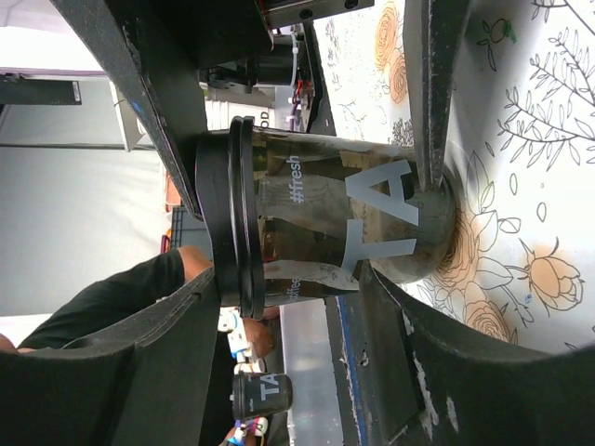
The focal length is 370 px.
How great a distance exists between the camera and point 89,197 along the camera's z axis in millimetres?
2846

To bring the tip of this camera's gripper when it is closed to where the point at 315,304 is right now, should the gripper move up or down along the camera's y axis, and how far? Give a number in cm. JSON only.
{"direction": "down", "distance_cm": 7.6}

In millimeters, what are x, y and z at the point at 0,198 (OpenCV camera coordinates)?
(-2234, -216, 2712)

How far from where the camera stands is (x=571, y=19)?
105mm

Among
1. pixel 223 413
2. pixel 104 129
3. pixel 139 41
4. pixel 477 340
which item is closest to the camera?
pixel 477 340

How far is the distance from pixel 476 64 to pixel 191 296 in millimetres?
139

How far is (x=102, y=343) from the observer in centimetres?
7.2

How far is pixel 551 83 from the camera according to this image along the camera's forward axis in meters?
0.111

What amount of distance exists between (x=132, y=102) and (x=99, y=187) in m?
3.181

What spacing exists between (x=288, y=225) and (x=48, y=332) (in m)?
1.045

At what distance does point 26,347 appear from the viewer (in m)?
0.877

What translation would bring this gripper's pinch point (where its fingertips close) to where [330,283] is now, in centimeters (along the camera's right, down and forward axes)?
(1.4, 0.3, -0.4)

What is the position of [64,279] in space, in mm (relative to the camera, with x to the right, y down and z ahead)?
(-1624, 363, 2519)

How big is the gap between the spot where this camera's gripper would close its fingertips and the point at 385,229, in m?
0.040

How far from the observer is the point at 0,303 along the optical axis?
2.383 meters

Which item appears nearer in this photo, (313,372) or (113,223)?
(313,372)

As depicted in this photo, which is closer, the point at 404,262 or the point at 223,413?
the point at 404,262

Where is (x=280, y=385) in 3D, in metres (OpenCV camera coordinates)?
(-0.032, 0.287, 0.660)

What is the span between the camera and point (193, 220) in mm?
2501

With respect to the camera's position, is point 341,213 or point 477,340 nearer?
point 477,340

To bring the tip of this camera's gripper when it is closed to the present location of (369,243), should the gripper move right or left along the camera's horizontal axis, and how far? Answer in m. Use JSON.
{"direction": "right", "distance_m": 0.029}

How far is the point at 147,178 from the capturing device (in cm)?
300.8

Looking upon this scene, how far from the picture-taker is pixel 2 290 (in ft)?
7.940

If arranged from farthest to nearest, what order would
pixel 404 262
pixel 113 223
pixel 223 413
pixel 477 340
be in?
pixel 113 223 > pixel 223 413 > pixel 404 262 > pixel 477 340

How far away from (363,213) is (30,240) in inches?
123.87

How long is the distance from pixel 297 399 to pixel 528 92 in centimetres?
59.5

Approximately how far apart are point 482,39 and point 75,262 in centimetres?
297.4
